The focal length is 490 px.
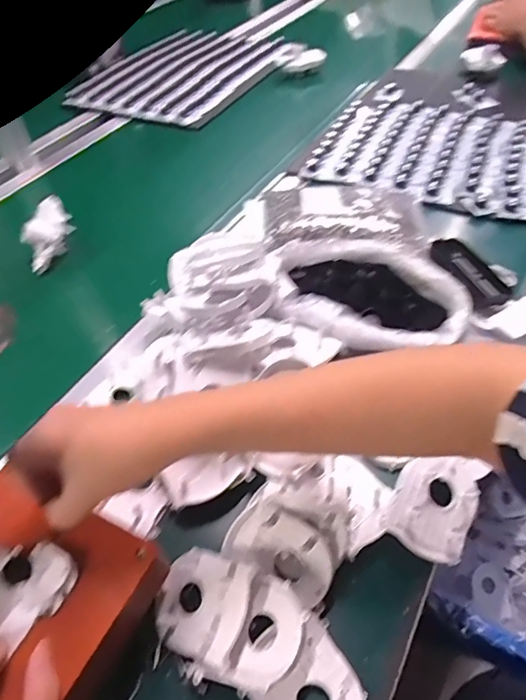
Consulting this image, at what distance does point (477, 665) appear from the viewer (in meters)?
0.48

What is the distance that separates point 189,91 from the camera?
3.208 ft

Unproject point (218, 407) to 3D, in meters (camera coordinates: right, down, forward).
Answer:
(-0.027, 0.035, 0.300)

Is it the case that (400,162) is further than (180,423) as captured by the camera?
Yes

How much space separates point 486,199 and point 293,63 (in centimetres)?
55.8

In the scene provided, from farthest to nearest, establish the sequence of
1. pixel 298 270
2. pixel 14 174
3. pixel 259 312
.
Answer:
pixel 14 174 > pixel 298 270 > pixel 259 312

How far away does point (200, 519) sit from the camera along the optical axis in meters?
0.42

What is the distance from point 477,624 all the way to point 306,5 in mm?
1536

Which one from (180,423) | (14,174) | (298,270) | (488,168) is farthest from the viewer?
(14,174)

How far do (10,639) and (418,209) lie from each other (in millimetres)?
656

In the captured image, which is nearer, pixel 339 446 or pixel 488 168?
pixel 339 446

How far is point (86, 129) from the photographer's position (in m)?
0.93

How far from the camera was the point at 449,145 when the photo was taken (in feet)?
2.53

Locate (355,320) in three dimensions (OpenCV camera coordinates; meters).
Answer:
(0.086, -0.028, 0.453)

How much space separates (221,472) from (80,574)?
13.3 cm

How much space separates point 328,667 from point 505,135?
79.4 cm

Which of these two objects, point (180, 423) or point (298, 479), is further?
point (298, 479)

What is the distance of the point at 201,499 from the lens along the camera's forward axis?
407 mm

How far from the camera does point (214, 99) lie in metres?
0.95

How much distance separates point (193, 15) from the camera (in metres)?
1.45

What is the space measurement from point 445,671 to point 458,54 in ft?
3.57

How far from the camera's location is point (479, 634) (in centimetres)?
48.7

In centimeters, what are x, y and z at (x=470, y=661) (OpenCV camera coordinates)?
(20.6, 31.1, 48.5)
